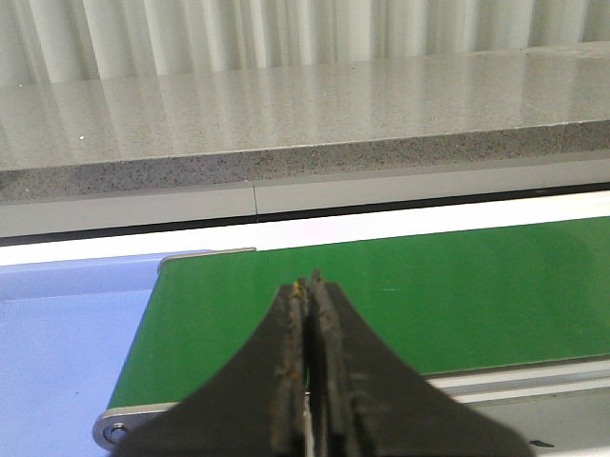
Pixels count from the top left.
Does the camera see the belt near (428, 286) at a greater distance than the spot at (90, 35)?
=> No
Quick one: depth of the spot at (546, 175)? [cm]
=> It's roughly 58.1 cm from the lens.
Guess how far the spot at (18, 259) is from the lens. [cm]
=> Roughly 51.3 cm from the viewpoint.
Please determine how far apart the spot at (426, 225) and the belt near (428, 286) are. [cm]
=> Roughly 21.8 cm.
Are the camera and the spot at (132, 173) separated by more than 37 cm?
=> Yes
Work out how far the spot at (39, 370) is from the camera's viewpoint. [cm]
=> Approximately 36.5 cm.
